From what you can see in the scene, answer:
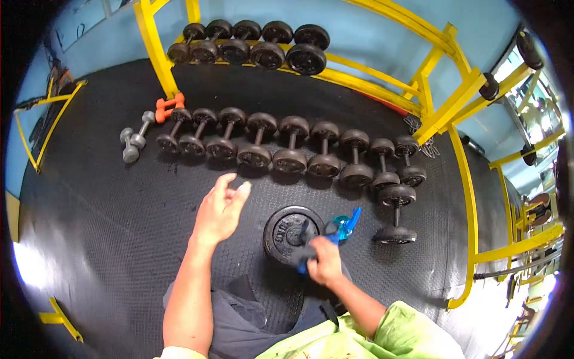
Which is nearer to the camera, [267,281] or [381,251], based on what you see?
[267,281]

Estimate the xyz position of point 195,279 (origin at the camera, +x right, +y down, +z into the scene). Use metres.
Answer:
(-0.142, 0.151, 0.228)

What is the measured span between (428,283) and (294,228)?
91.7 cm

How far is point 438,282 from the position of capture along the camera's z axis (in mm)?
699

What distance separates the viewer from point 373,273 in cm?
69.5

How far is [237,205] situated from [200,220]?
70 mm

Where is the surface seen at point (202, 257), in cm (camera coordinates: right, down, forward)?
(-13.3, 11.8, 24.7)

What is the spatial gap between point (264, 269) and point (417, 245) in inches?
31.53

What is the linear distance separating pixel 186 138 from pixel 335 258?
745 millimetres

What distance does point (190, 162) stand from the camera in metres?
0.807

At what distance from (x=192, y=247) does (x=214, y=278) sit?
0.470m

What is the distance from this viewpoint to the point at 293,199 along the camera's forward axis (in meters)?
0.784

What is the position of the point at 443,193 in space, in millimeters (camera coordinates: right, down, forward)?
(1063, 82, 928)

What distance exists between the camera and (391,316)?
0.269m

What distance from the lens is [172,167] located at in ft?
2.548

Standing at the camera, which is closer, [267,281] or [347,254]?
[267,281]

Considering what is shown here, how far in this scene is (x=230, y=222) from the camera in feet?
0.912

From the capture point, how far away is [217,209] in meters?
0.276

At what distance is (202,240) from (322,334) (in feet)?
1.209

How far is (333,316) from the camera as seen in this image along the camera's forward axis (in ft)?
1.222
